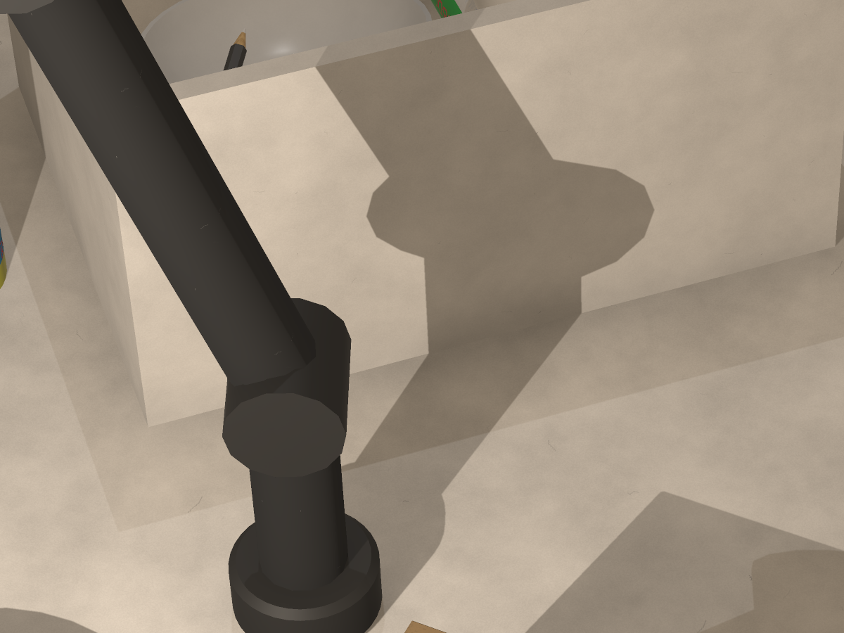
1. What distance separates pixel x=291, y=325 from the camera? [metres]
about 1.49 metres
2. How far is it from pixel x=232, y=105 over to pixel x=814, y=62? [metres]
about 0.32 metres
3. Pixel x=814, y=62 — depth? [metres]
about 1.70 metres
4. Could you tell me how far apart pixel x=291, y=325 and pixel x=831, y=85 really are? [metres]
about 0.39 metres
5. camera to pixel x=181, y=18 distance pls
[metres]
about 1.86 metres
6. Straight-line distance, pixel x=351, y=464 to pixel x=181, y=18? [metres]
about 0.31 metres
